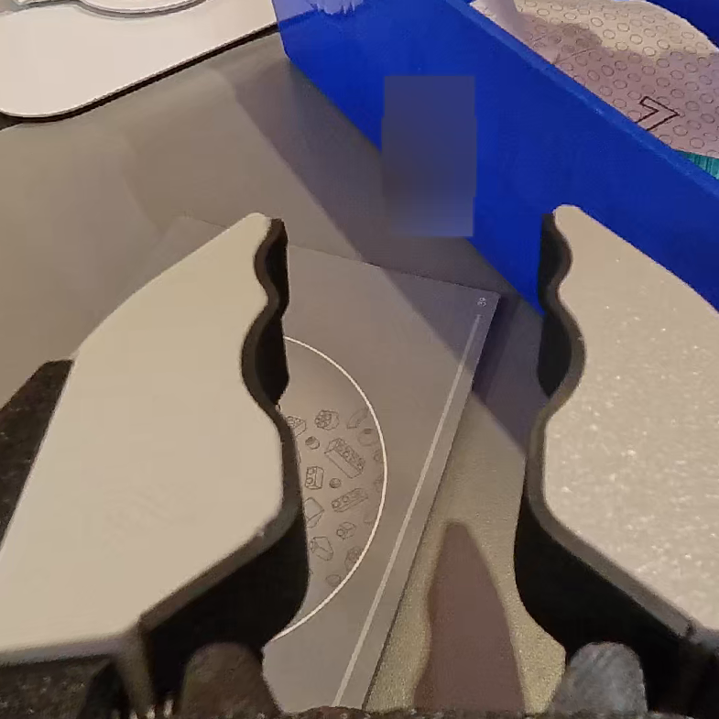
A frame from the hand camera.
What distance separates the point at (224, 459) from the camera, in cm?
Approximately 8.2 centimetres.

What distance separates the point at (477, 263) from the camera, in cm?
Approximately 26.5 centimetres.

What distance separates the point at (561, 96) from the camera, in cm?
Approximately 16.3 centimetres.

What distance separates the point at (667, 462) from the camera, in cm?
Approximately 7.7 centimetres.

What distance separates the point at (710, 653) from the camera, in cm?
Approximately 6.2 centimetres.

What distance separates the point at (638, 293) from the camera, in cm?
Approximately 10.0 centimetres.

